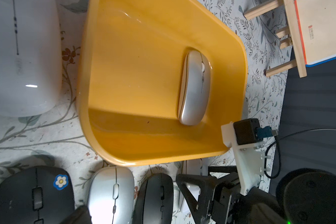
1. Sideways adjustment for the yellow storage box at x=138, y=54?
left by 3.8 centimetres
2. Which ways, and how much each, should the gripper shift so its fingertips land on the big white mouse at x=6, y=41?
left by 11.0 centimetres, then up by 8.0 centimetres, then forward by 6.0 centimetres
3. How far above or below the gripper's pointing line does the yellow storage box at x=138, y=54 sit in the in-hand camera?
up by 6.0 centimetres
4. By how much, and which way, is the silver mouse at x=195, y=87 off to the side of the gripper?
right by 3.8 centimetres
5. Still short of the yellow storage box at x=138, y=54 after the jaws advance 8 centimetres straight ahead?
yes
6. Along the gripper's pointing direction, how far is the fingertip plane from the silver mouse at x=195, y=87?
17.9 centimetres
